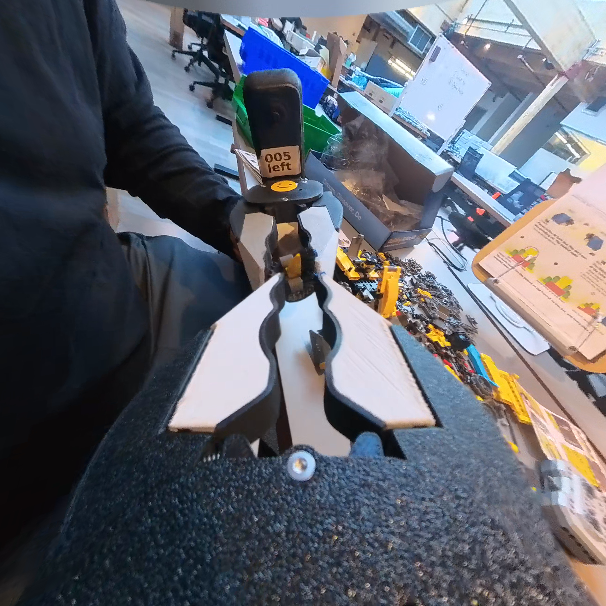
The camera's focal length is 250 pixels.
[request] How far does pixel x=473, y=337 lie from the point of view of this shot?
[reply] 0.52 meters.
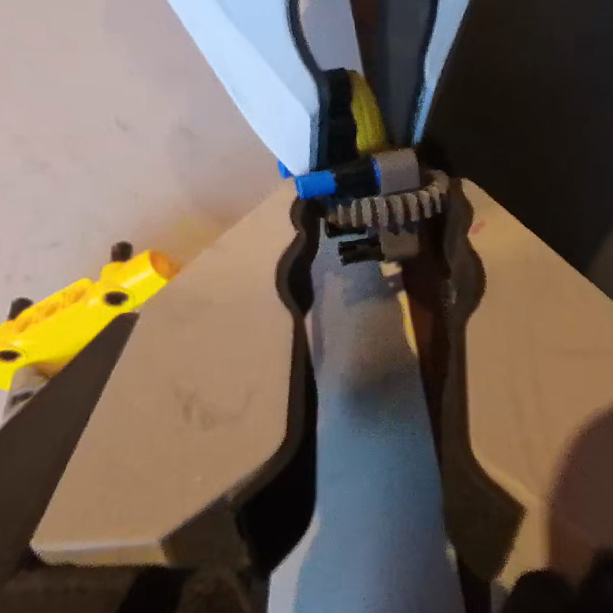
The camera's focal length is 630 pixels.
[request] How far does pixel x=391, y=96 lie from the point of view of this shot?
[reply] 0.12 meters.
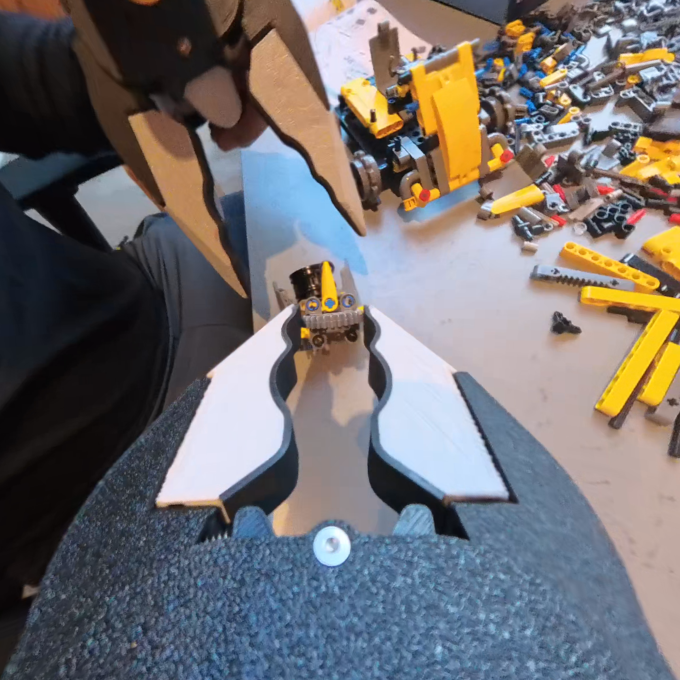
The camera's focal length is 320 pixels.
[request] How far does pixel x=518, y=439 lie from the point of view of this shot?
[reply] 0.08 meters.
